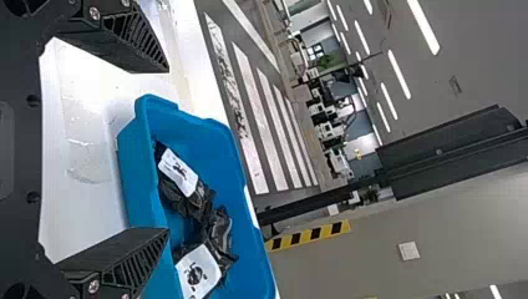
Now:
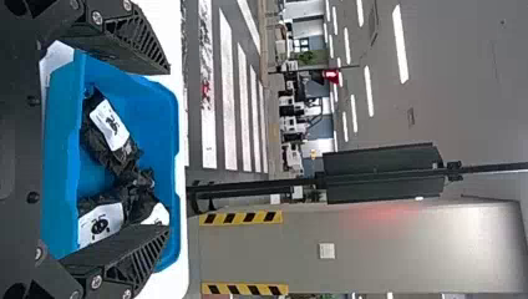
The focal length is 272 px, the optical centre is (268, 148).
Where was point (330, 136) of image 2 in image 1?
[370, 131]
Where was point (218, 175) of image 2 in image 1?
[272, 198]
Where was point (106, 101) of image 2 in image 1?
[168, 149]
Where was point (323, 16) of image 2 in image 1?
[329, 18]
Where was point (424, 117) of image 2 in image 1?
[470, 82]
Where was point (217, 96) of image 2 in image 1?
[251, 122]
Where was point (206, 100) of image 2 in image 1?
[242, 129]
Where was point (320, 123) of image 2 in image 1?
[356, 121]
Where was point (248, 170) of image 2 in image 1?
[299, 186]
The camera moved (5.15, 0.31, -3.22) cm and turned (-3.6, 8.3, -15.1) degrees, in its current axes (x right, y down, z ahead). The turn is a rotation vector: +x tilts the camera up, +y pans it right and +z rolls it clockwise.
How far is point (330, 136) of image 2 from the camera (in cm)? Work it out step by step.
In image 1: (370, 131)
Lens distortion: small
Without the rotation = (370, 131) rotated by (3.6, -8.3, 15.1) degrees = (331, 136)
Disparity in x = 331 - 330 = 1 px, too small to triangulate
Depth ≈ 799.9 cm
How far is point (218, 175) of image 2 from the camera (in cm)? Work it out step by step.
In image 1: (272, 198)
Lens distortion: small
Without the rotation = (272, 198) rotated by (3.6, -8.3, 15.1) degrees = (222, 175)
Disparity in x = 222 - 218 = 4 px, too small to triangulate
Depth ≈ 325.3 cm
